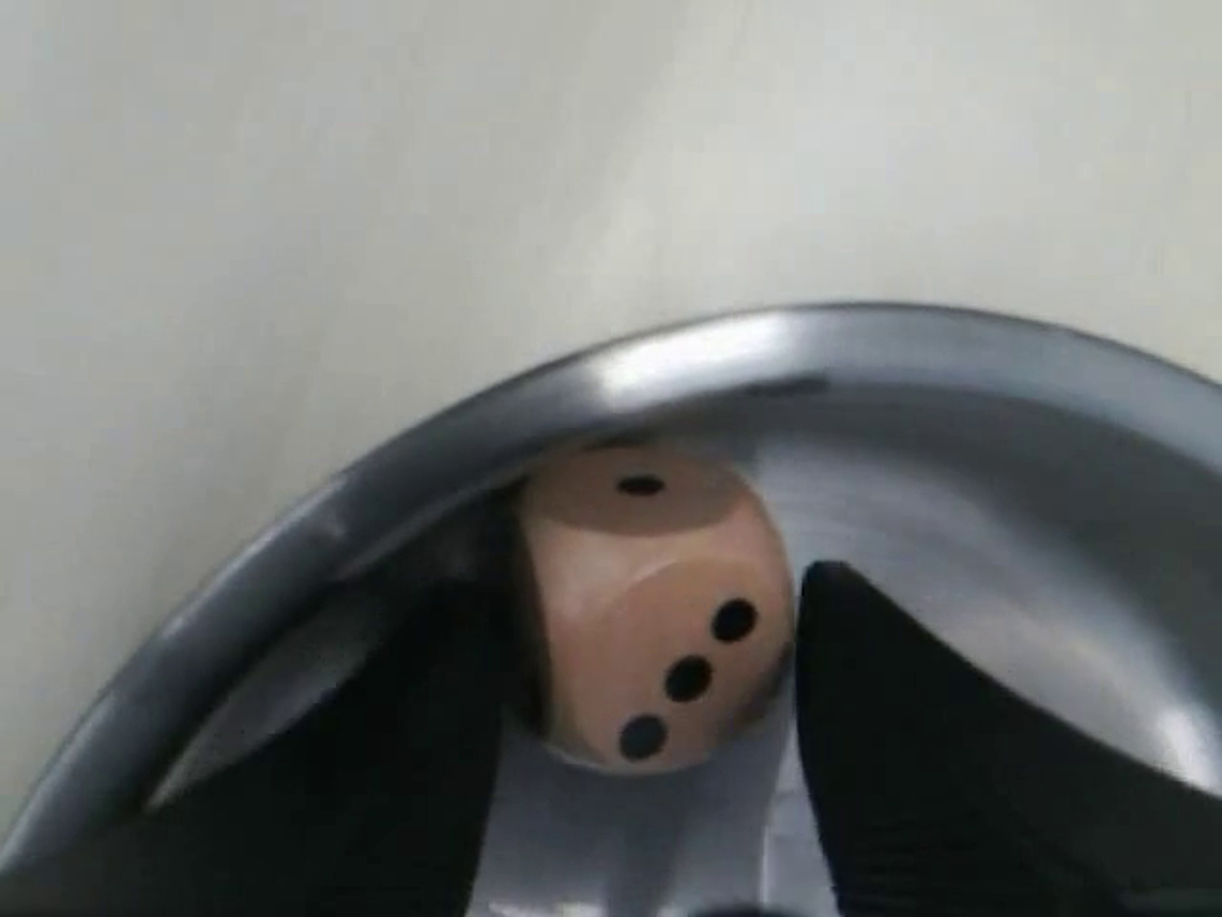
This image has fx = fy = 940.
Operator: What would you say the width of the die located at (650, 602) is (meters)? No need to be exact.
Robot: I'd estimate 0.03 meters.
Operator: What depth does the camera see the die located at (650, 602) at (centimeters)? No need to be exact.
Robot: 10 centimeters, roughly.
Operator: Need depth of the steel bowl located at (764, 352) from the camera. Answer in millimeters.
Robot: 100 millimeters, roughly.
